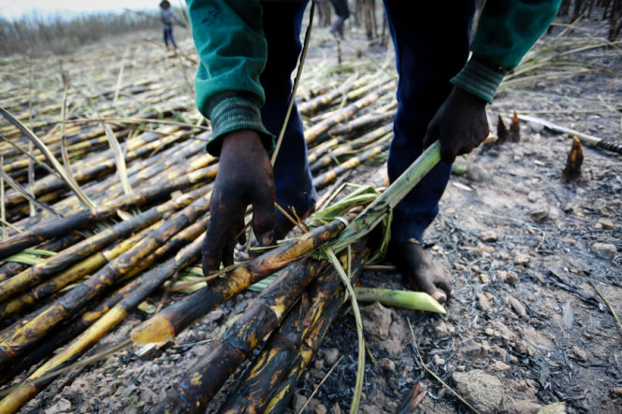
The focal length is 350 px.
In this photo, of point <426, 301> and point <229, 20>, the one closer to the camera is point <229, 20>.
Measured from the camera, the sugarcane stalk at <230, 285> is 443 mm away.
The distance separating point <236, 58> and the sugarcane stalk at <230, 285> is roughly 288 mm.
From where the picture was taken, point <213, 52> is about 448 mm away.
Point <229, 20> lies at a distance from point <426, 301> of about 522 mm.
The depth of point <236, 58> is 445 mm.
